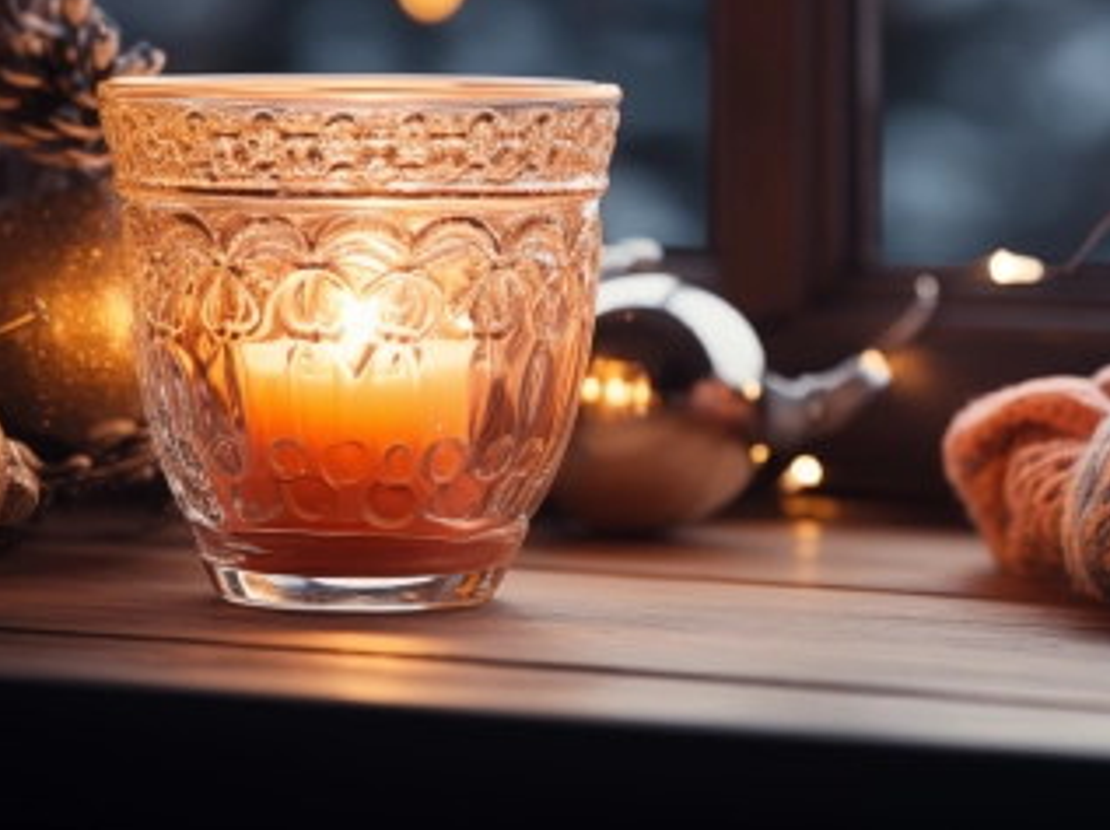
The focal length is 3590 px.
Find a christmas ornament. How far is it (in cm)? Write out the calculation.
Location: (695, 400)
Edge pixels: (551, 485), (933, 309)
Span in pixels = sqrt((933 - 551)**2 + (485 - 309)**2) = 421 px
Actual span ~ 8.6 cm
Depth = focal length * actual span / span in pixels = 3590 * 8.6 / 421 = 73.3 cm
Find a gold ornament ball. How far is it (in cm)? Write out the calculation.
Location: (64, 316)
Edge pixels: (54, 194), (61, 450)
Span in pixels = sqrt((61 - 54)**2 + (450 - 194)**2) = 256 px
Actual span ~ 5.1 cm
Depth = focal length * actual span / span in pixels = 3590 * 5.1 / 256 = 71.5 cm
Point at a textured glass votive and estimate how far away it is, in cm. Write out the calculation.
Location: (362, 316)
Edge pixels: (348, 78), (369, 604)
Span in pixels = sqrt((369 - 348)**2 + (604 - 78)**2) = 526 px
Actual span ~ 9.5 cm
Depth = focal length * actual span / span in pixels = 3590 * 9.5 / 526 = 64.8 cm
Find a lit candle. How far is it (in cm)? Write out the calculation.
Location: (358, 425)
Edge pixels: (243, 404), (470, 443)
Span in pixels = sqrt((470 - 243)**2 + (443 - 404)**2) = 230 px
Actual span ~ 4.2 cm
Depth = focal length * actual span / span in pixels = 3590 * 4.2 / 230 = 65.6 cm
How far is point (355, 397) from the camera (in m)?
0.647
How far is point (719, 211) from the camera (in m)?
0.822
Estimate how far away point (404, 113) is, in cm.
64.2
